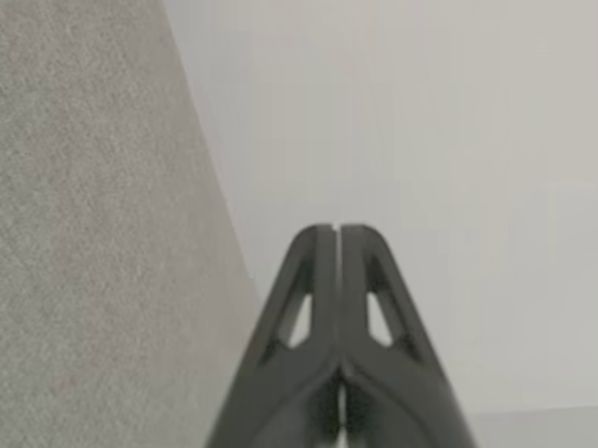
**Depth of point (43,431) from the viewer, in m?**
0.253 meters

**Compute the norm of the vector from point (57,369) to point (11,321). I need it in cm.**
2.9 centimeters

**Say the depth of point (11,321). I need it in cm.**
24.0 centimeters

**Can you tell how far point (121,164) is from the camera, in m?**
0.317 meters

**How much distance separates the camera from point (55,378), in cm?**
26.0 centimeters

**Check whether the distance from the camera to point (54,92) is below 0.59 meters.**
yes

